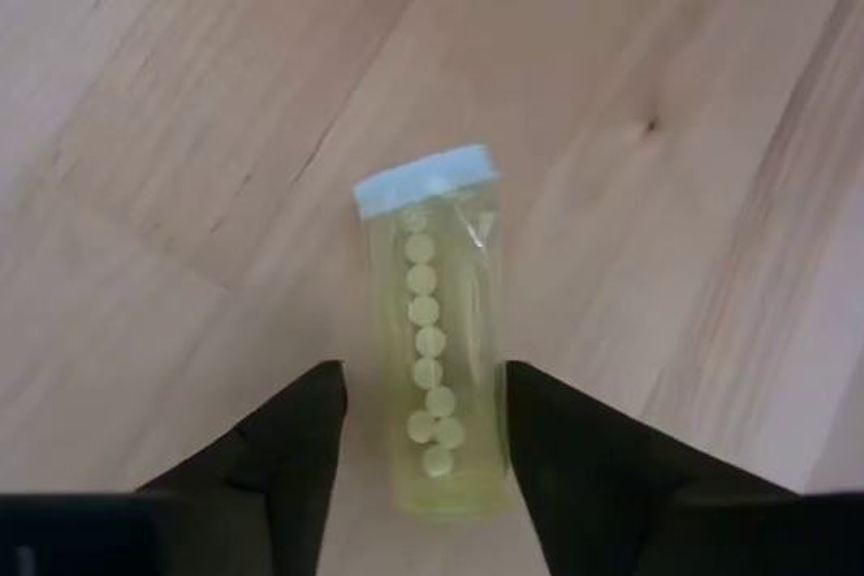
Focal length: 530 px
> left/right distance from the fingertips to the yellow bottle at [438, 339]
Right: 0.5 centimeters.
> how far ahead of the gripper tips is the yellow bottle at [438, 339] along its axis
About 0.5 centimeters.
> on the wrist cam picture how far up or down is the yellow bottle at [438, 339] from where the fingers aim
Up: 0.9 centimeters.
